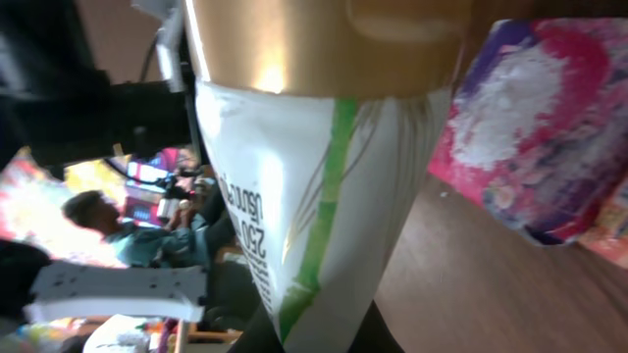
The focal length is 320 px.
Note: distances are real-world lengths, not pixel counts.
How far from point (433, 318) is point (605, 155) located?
0.20 metres

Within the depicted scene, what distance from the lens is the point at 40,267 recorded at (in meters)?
0.40

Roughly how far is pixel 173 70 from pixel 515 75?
0.832ft

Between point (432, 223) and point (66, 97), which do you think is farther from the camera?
point (432, 223)

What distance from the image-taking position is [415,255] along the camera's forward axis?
1.127 feet

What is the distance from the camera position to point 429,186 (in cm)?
35.0

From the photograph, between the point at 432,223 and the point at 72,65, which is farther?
the point at 432,223

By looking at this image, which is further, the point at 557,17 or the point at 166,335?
the point at 166,335

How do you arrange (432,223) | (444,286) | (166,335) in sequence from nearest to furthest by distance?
(444,286), (432,223), (166,335)

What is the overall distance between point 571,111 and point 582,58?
3.3cm

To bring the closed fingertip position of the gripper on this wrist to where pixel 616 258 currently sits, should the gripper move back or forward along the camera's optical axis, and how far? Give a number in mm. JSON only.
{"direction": "forward", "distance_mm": 63}

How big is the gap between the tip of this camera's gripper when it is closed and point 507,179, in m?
0.18

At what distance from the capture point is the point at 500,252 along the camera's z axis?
0.26 m

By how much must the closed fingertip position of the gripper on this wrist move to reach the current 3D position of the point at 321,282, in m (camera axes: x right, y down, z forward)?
(0.002, -0.014, -0.032)

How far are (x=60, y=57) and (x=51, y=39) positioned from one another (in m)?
0.01

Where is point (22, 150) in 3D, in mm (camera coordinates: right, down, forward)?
(-217, -19, 237)

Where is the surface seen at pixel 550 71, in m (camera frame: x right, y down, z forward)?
(0.151, -0.066, 0.198)

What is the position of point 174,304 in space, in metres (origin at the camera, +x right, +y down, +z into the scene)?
(-0.182, 0.172, 0.421)

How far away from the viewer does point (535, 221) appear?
0.637ft

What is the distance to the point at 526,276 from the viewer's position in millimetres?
239

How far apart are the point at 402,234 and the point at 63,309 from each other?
1.375 feet

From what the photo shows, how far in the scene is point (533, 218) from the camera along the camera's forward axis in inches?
7.64

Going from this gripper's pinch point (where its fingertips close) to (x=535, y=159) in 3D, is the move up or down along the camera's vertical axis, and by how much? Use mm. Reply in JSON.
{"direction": "up", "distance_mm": 45}

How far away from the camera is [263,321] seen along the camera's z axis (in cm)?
6.6

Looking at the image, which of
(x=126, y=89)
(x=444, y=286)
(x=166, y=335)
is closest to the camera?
(x=126, y=89)

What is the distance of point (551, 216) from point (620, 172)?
4.1 cm

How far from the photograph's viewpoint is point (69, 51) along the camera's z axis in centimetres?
20.0
